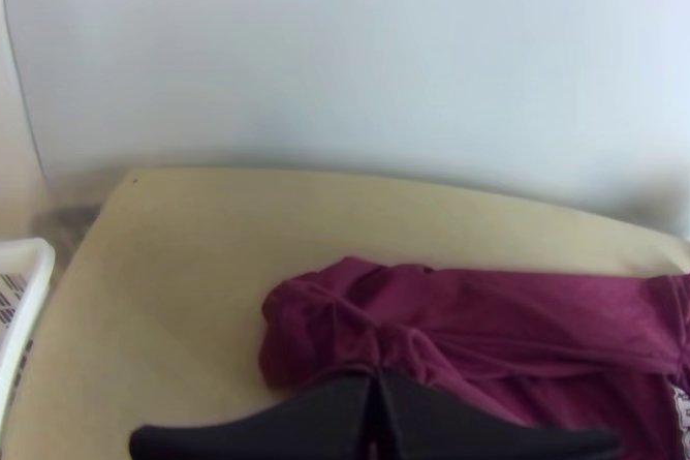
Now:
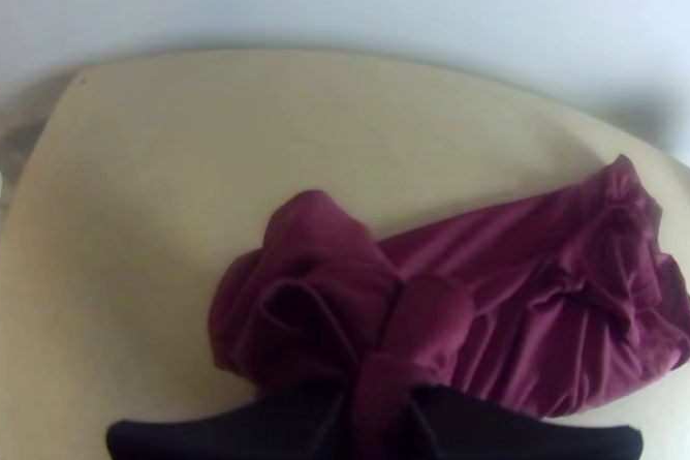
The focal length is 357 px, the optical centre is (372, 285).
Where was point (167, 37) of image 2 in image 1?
[213, 147]
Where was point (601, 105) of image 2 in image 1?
[612, 203]
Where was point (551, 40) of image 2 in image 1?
[561, 145]
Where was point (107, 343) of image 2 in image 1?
[146, 419]
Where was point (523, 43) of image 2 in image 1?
[535, 152]
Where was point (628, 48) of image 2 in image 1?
[634, 139]
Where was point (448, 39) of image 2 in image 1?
[467, 155]
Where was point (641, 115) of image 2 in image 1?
[654, 204]
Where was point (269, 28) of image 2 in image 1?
[304, 147]
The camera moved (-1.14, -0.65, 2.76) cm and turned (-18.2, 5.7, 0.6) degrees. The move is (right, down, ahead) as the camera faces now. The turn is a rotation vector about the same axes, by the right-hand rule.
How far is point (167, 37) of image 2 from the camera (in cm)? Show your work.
In image 1: (213, 147)
Lens distortion: too large to triangulate
Depth by eye ~ 34.7 cm
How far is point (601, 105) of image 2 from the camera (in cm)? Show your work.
In image 1: (612, 203)
Lens distortion: too large to triangulate
Depth by eye ~ 51.2 cm
